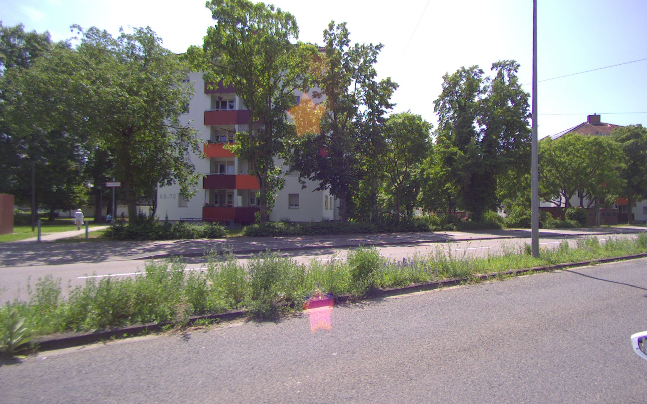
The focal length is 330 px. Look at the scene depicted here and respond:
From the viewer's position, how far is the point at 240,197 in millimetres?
28435

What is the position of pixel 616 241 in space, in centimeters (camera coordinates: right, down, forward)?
(1048, 130, 1195)

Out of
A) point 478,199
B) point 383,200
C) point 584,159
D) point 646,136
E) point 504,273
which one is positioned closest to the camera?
point 504,273

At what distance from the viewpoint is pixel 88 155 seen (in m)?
44.3

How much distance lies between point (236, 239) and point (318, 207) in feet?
41.2

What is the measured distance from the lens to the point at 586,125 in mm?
60029

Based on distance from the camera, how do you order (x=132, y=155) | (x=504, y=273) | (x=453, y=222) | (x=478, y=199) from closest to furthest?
(x=504, y=273) → (x=132, y=155) → (x=453, y=222) → (x=478, y=199)

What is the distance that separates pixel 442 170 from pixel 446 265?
2133cm

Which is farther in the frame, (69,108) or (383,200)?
(383,200)

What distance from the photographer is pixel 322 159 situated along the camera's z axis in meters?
20.6

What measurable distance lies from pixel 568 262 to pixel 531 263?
4.93 feet

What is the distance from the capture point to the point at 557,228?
90.7 ft

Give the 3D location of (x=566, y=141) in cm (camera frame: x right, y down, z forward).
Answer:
(2358, -592, 3245)

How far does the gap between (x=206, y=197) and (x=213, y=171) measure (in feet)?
7.42

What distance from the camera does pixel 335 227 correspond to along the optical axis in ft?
67.8

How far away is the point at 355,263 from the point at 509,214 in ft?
101

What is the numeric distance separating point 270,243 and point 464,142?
21.5m

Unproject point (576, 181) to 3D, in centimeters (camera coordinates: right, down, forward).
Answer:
(2549, -220, 3374)

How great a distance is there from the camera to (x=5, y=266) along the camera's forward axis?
9020 mm

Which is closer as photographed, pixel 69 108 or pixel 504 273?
pixel 504 273

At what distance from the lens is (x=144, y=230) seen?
15601 millimetres

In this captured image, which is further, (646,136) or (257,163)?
(646,136)

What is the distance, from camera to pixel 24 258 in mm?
10048
